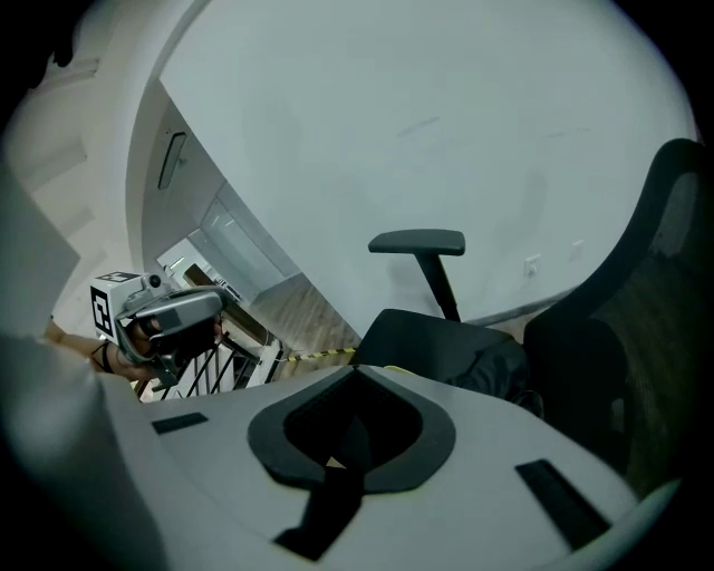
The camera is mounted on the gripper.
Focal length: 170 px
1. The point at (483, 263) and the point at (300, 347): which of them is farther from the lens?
the point at (300, 347)
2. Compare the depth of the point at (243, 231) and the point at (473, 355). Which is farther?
the point at (243, 231)
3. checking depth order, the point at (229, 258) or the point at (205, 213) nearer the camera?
the point at (205, 213)
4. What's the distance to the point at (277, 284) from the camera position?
about 3.87 metres
